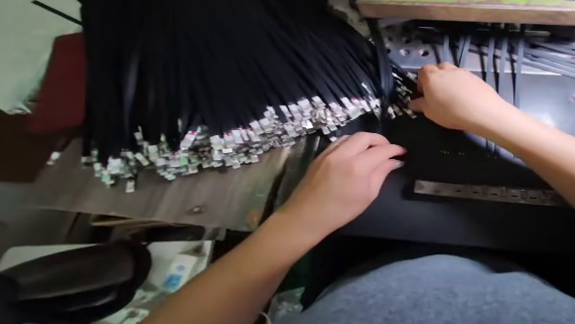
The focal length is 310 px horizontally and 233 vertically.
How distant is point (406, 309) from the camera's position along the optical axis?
0.222 m

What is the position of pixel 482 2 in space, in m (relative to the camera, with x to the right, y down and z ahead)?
(0.158, -0.182, 0.206)

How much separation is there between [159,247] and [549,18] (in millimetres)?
1049

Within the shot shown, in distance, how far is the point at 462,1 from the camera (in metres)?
0.215

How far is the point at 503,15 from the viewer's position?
0.210 metres

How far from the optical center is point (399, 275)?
0.263 meters

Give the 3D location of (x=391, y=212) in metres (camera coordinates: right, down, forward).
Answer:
(0.104, 0.072, 0.327)

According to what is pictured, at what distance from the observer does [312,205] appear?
0.941 ft

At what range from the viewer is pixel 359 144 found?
0.969 feet

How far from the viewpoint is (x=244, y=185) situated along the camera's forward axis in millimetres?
391

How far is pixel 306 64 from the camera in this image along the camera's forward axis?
33.1 centimetres

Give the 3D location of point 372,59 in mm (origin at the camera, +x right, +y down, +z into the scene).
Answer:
(89, -157, 339)

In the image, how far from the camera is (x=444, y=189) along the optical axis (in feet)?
0.955

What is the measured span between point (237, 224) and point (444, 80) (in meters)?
0.287
